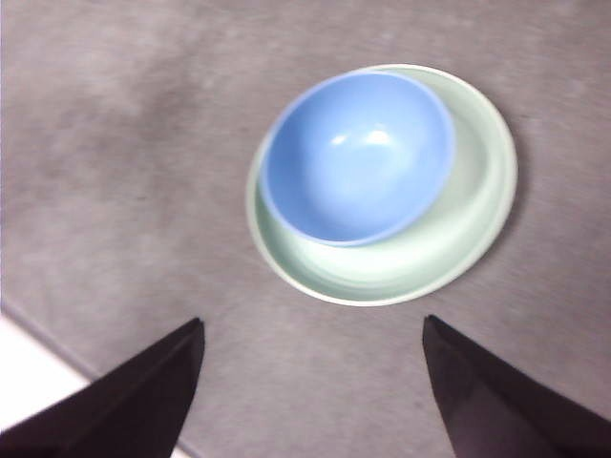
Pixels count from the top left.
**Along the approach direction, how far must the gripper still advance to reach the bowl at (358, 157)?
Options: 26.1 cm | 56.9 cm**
26.1 cm

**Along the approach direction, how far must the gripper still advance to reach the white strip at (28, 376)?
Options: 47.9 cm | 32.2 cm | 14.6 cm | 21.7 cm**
21.7 cm

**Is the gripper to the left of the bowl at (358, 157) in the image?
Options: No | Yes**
Yes

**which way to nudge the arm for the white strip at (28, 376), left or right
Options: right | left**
left

